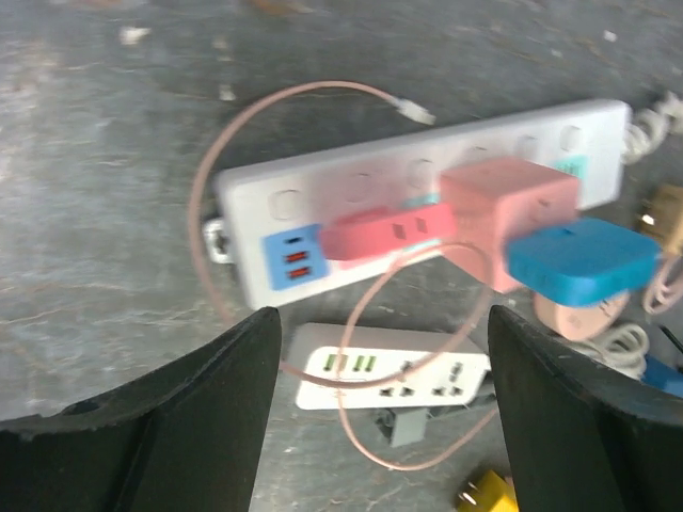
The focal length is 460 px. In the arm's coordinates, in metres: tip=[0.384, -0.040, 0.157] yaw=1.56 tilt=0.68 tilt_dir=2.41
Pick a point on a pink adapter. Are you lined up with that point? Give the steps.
Pink adapter: pixel (382, 229)
Going straight down, the gripper lands at: (279, 217)
Error right in the image ≈ 0.035 m
Error up in the image ≈ 0.002 m
Image right, in the arm's axes = (cos(yaw), sin(yaw)) = (cos(1.56), sin(1.56)) = (0.011, 1.000)
Image up, in the arm's axes = (-sin(yaw), cos(yaw)) = (-1.000, 0.011)
Move = error right × image right + error up × image up = 0.035 × (0.011, 1.000) + 0.002 × (-1.000, 0.011) = (-0.002, 0.035) m
Goal = tip + move = (0.384, -0.040) + (-0.002, 0.035) = (0.382, -0.005) m
Length of the move = √((-0.002)² + 0.035²) = 0.035 m
Lined up (within 0.02 m)? 0.035 ≥ 0.02, so no
